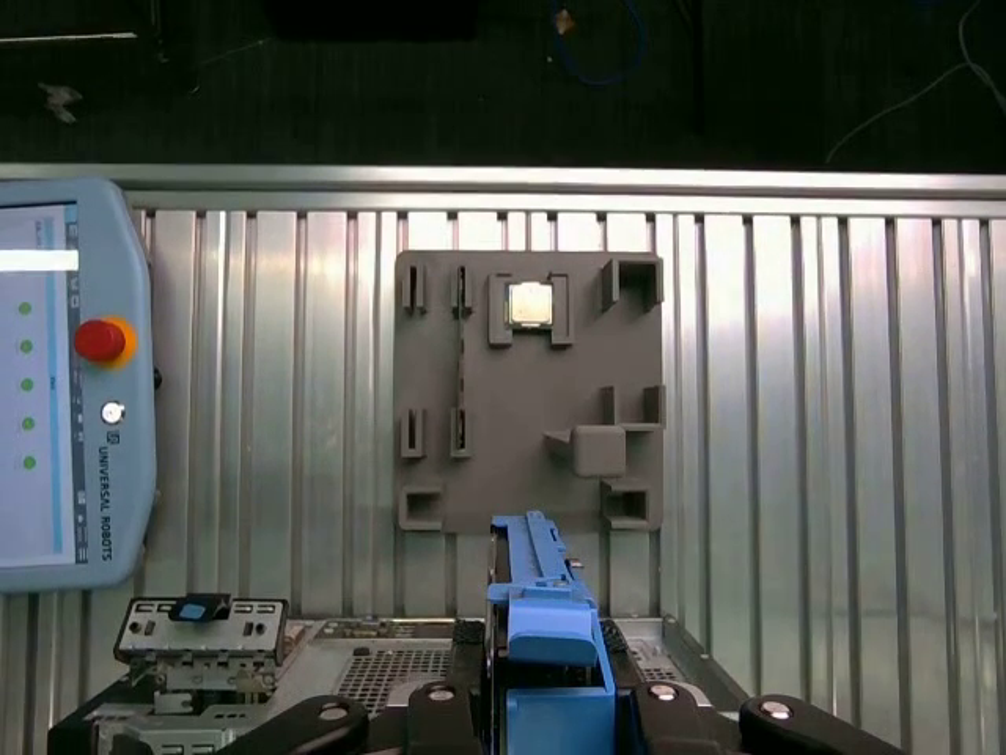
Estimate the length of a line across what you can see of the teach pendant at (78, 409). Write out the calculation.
Actual span: about 29.2 cm
Endpoints: (78, 178), (78, 587)
Span in pixels = 587 - 178 = 409 px
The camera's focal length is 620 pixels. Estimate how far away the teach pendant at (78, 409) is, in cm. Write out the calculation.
Distance from the camera = focal length * actual span / span in pixels = 620 * 29.2 / 409 = 44.3 cm
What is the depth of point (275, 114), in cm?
133.2
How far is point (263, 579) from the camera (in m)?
0.472
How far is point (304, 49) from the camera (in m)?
1.340
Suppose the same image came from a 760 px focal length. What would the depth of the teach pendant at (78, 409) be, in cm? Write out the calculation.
Distance from the camera = focal length * actual span / span in pixels = 760 * 29.2 / 409 = 54.3 cm
